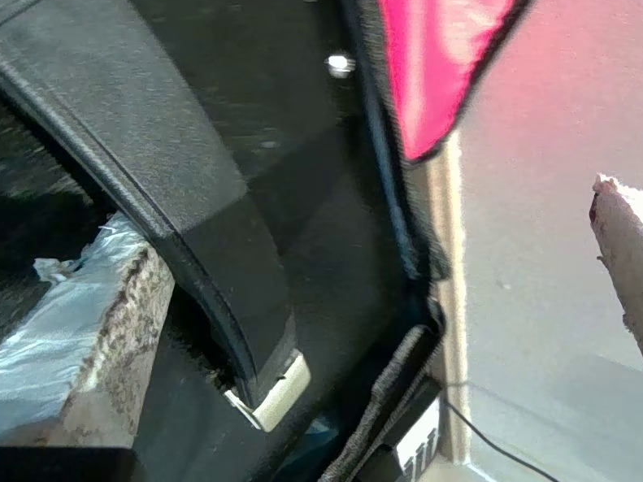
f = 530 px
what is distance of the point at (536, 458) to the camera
598 mm.
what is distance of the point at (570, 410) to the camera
481 mm.
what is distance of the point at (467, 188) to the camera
391 mm.
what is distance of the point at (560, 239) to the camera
358 mm.
